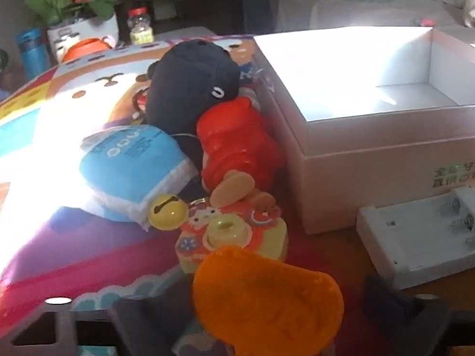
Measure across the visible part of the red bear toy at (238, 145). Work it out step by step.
Real span ≈ 4.3 cm
Edges: (203, 149), (275, 141)
Span in the image = sqrt((275 - 203)^2 + (149 - 141)^2) = 72 px
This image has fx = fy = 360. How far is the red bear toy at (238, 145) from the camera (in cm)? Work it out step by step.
Depth = focal length * real span / span in the image = 360 * 4.3 / 72 = 21.5 cm
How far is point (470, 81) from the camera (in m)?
0.287
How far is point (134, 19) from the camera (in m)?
1.040
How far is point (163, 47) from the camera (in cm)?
49.9
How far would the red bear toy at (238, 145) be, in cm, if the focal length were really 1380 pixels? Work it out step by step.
Depth = focal length * real span / span in the image = 1380 * 4.3 / 72 = 82.4 cm
